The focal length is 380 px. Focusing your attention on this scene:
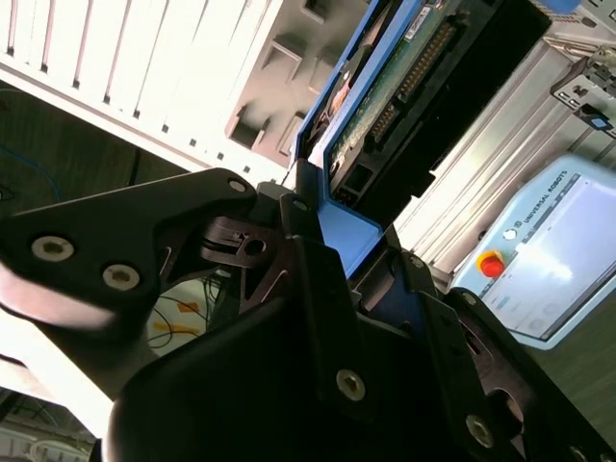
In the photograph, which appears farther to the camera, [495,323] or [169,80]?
[169,80]

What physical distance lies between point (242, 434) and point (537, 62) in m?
0.521

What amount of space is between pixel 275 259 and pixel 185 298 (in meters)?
1.595

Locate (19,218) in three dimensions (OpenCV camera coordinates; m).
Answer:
(-0.052, -0.002, 0.068)

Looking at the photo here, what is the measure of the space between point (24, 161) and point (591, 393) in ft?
9.476

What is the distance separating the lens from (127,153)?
142.1 cm

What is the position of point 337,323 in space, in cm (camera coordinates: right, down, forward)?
(0.6, 1.9, 7.8)

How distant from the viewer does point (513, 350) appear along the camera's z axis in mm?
106

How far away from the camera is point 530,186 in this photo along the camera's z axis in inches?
18.89

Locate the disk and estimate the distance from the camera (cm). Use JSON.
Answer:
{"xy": [404, 95], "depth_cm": 11.5}

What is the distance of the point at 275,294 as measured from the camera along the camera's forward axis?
9.6cm

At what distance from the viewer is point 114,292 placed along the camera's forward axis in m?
0.065

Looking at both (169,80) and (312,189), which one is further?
(169,80)

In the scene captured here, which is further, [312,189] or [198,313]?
[198,313]

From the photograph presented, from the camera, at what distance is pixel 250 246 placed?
0.112 metres

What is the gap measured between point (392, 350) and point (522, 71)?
0.476m

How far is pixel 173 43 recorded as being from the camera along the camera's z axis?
450mm

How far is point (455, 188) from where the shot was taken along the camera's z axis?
1.732 ft
